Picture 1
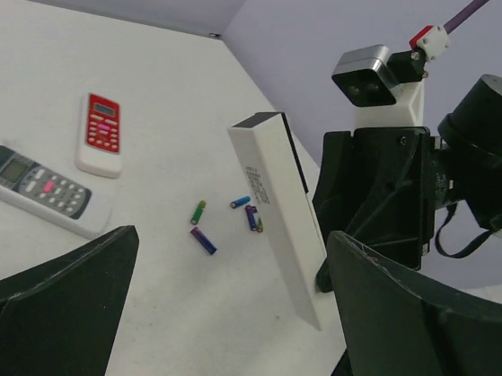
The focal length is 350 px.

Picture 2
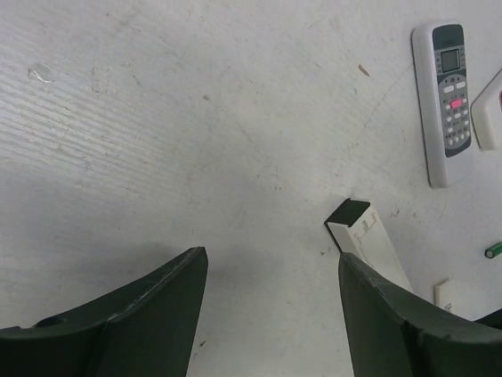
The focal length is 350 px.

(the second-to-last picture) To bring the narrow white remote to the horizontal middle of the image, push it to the right.
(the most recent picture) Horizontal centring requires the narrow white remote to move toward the left.
